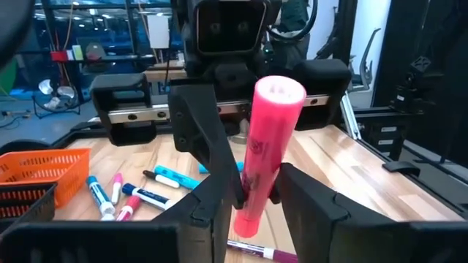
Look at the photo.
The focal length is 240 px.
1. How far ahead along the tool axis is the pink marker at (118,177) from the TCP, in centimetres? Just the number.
28.5
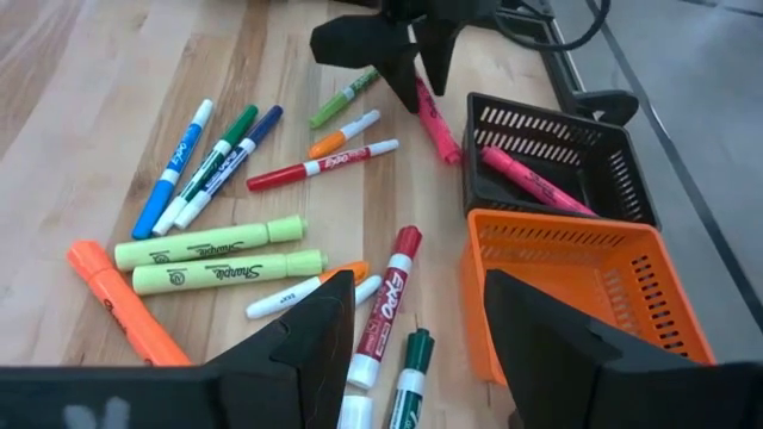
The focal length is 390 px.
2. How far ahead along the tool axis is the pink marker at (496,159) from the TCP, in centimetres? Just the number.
25.5
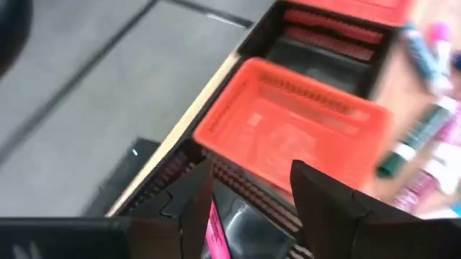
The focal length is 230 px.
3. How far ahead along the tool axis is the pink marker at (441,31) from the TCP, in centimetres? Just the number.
22.9
